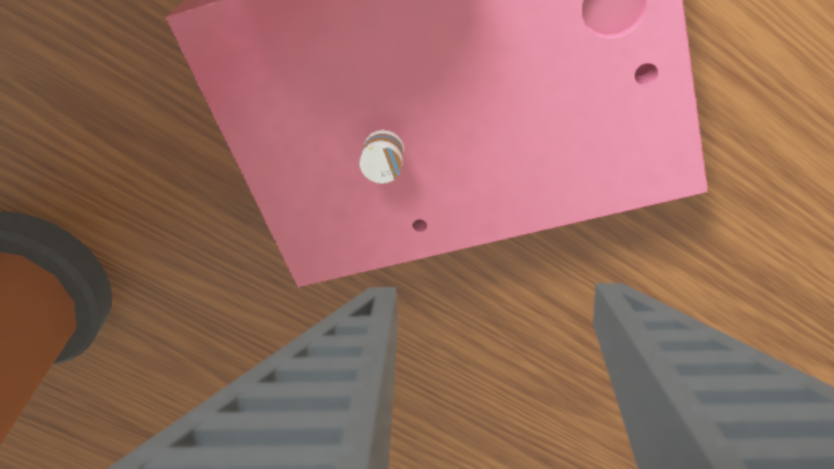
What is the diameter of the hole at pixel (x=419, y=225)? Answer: Around 0.007 metres
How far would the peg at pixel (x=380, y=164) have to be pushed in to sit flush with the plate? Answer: Around 0.015 metres
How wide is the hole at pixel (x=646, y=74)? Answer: Around 0.009 metres
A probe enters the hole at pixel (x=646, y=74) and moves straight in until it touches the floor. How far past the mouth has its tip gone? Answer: Around 0.011 metres
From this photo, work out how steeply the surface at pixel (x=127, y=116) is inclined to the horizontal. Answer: Around 0 deg
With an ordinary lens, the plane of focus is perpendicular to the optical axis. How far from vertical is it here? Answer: Around 57 deg
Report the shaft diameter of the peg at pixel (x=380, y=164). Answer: Around 0.017 metres
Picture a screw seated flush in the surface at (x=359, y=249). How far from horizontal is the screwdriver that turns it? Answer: Around 90 deg
